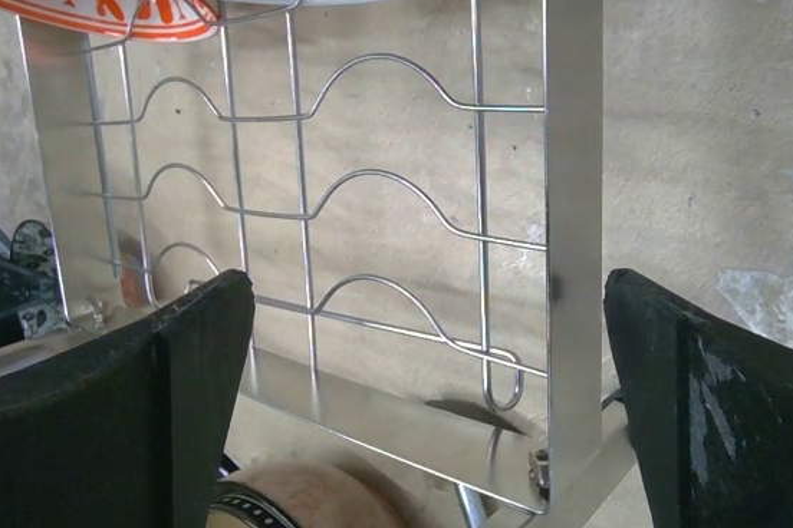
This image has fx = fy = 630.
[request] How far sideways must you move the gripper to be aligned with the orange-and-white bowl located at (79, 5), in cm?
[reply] For the orange-and-white bowl: 15.7 centimeters to the left.
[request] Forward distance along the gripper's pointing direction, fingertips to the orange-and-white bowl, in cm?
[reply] The orange-and-white bowl is 16.4 centimeters ahead.
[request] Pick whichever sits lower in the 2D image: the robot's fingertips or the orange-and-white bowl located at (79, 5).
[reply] In the 2D image, the robot's fingertips appear lower than the orange-and-white bowl located at (79, 5).
